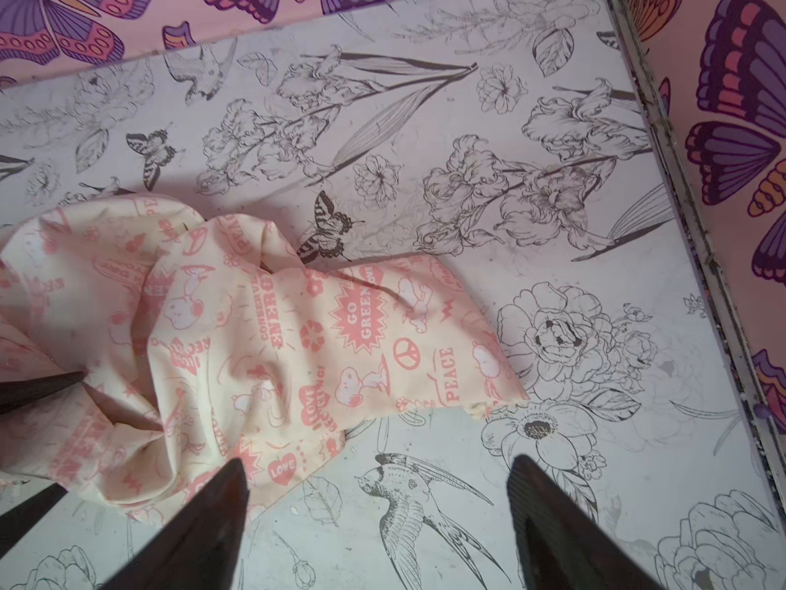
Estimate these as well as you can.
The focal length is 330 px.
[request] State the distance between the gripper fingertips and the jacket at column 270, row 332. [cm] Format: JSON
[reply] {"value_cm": 21.8}
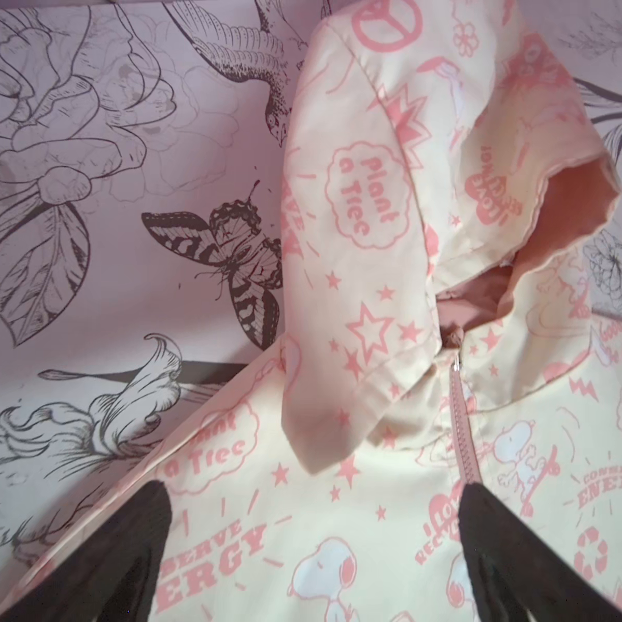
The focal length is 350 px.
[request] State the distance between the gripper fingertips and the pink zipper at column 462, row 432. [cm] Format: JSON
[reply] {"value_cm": 14.7}
